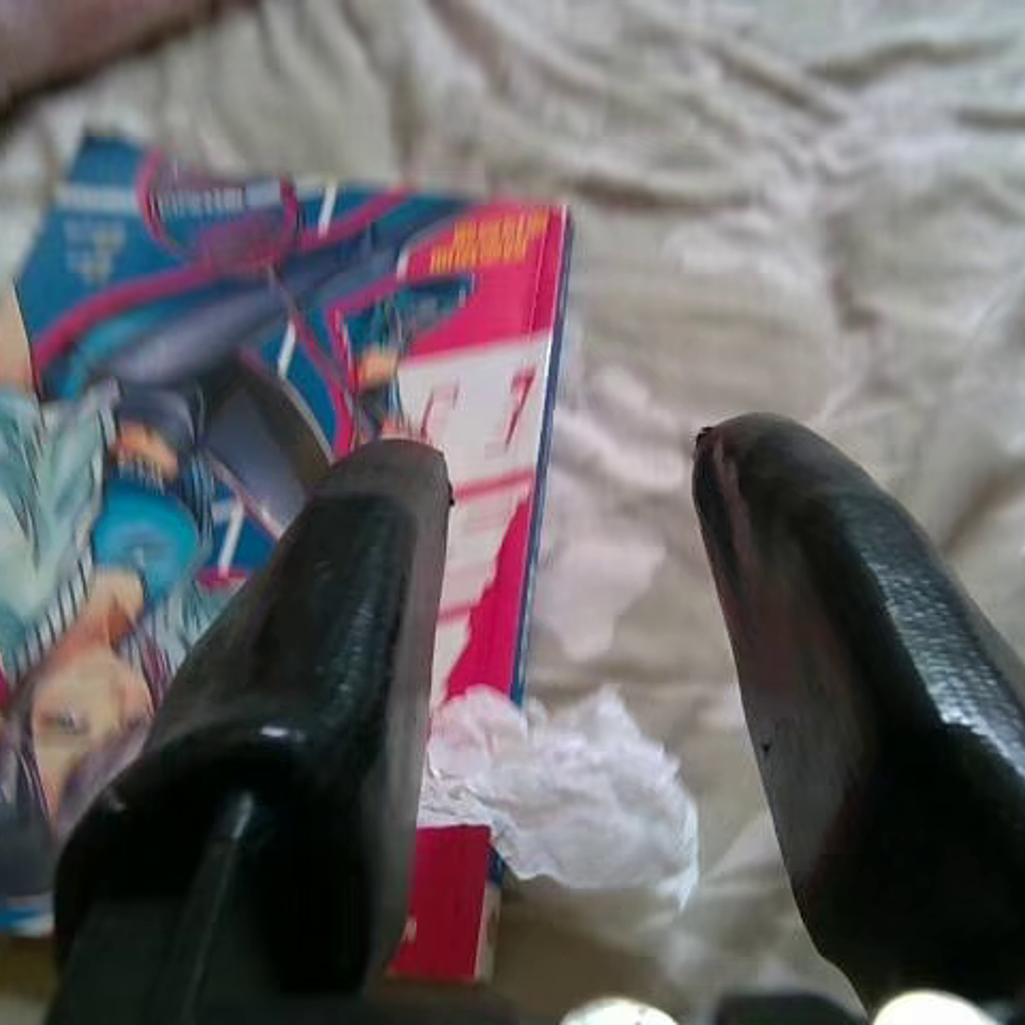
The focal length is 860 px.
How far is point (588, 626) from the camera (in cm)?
20.3
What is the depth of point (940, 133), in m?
0.31
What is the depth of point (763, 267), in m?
0.27
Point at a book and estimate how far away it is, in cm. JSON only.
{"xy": [193, 492], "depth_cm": 20.9}
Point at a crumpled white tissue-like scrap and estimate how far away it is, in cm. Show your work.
Location: (564, 793)
Edge pixels: (552, 883), (581, 701)
Size in the image = √((581 − 552)² + (883 − 701)²) = 184 px
Real size ≈ 3.7 cm
Distance from the camera = focal length × real size ÷ size in the image = 860 × 3.7 ÷ 184 = 17.3 cm
